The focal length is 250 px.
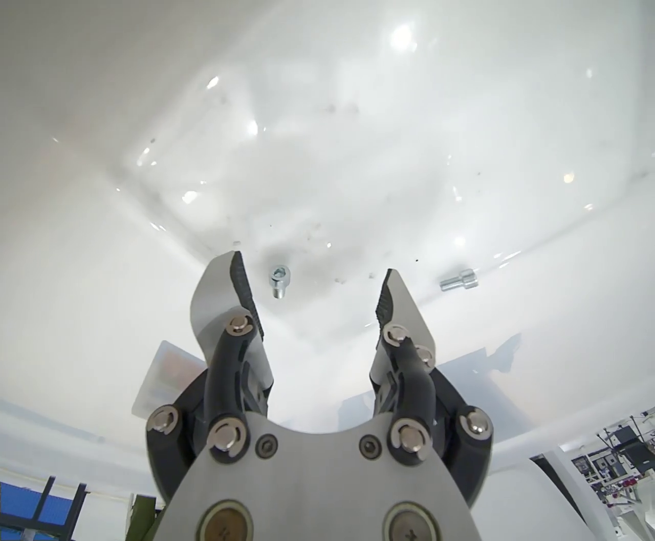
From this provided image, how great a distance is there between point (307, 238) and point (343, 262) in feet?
0.089

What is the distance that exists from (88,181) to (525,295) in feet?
0.925

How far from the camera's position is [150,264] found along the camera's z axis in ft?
0.436

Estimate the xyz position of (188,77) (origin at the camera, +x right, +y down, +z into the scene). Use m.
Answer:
(-0.048, -0.074, 0.086)

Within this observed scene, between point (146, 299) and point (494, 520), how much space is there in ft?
1.440

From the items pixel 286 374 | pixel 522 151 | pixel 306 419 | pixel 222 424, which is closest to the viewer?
pixel 222 424

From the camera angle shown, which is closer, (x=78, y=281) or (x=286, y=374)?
(x=78, y=281)

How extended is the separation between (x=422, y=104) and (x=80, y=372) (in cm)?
28.4

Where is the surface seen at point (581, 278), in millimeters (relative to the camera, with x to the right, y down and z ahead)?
(207, 1, 180)

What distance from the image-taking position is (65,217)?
0.365 feet

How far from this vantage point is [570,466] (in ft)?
0.946

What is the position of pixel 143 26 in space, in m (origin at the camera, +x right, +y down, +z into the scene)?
(-0.060, -0.085, 0.075)

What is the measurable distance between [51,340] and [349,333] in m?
0.211

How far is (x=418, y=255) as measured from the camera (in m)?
0.150

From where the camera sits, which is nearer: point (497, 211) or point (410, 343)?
point (410, 343)

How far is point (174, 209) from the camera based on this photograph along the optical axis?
11.7 centimetres

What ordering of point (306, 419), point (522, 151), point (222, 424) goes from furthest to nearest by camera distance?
1. point (306, 419)
2. point (522, 151)
3. point (222, 424)

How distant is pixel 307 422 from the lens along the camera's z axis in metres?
0.284

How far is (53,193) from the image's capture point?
104 mm

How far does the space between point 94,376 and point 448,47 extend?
0.987 ft

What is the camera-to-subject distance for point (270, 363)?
0.203 meters

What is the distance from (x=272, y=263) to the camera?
143 mm
